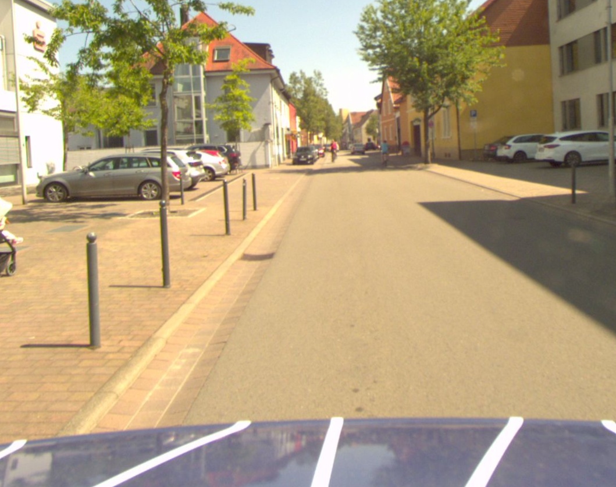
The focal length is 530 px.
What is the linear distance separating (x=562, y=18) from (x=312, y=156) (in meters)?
19.9

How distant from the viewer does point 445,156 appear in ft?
119

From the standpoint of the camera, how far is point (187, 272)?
767 cm

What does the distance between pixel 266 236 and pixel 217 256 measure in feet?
6.37

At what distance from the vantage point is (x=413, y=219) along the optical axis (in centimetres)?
1088

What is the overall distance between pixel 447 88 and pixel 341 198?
54.7 feet

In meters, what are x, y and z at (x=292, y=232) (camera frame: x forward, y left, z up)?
(10.73, 0.28, 0.26)

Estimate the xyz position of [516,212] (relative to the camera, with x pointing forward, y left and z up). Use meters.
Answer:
(11.39, -4.59, 0.70)

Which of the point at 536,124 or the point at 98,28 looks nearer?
the point at 98,28

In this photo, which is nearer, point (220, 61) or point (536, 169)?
point (536, 169)

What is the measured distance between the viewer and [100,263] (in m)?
8.39

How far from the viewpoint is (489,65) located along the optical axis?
30852 millimetres

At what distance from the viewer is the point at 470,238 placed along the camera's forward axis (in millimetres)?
8665

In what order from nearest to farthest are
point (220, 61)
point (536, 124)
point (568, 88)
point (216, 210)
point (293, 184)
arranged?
1. point (216, 210)
2. point (293, 184)
3. point (568, 88)
4. point (536, 124)
5. point (220, 61)

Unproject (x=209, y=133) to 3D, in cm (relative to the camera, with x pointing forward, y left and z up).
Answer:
(3893, 721, 821)

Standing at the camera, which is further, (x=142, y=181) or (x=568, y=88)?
(x=568, y=88)

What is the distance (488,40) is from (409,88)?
537cm

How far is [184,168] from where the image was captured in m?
17.0

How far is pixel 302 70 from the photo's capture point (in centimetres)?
4333

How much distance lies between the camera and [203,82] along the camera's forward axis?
37165 mm

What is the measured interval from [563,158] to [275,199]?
40.0 feet

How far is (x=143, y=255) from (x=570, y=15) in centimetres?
2874

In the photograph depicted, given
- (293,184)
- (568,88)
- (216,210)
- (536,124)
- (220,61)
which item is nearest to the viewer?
(216,210)
